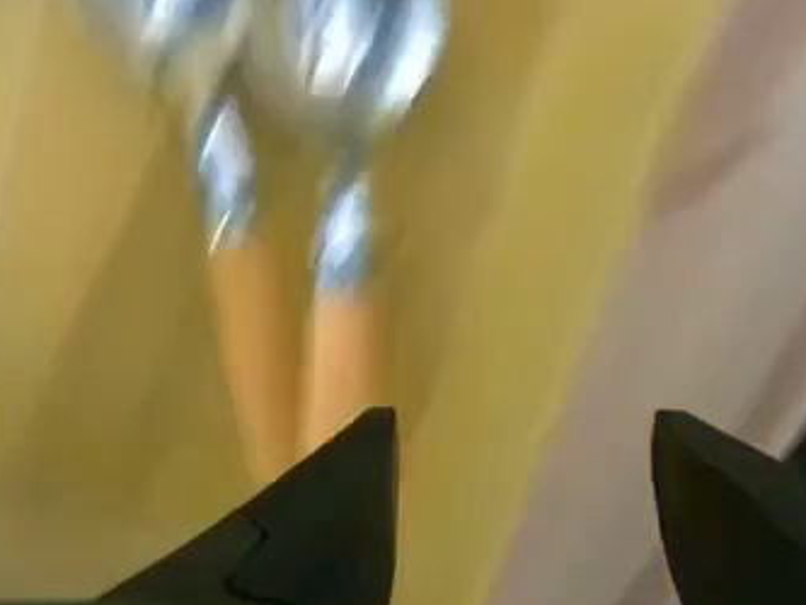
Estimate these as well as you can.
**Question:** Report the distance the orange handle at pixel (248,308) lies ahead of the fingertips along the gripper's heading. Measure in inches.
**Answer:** roughly 2.7 inches

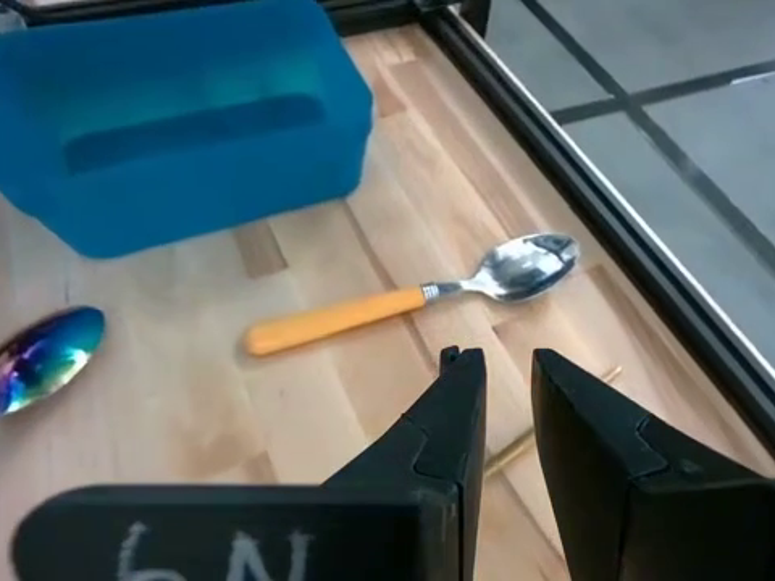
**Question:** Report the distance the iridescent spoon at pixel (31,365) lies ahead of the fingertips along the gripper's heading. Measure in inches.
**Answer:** roughly 4.7 inches

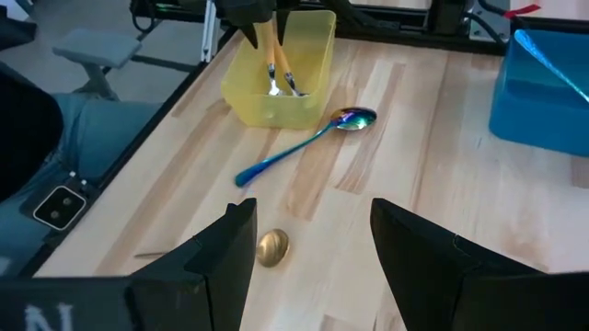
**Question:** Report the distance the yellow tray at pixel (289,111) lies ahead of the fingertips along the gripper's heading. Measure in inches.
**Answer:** roughly 11.1 inches

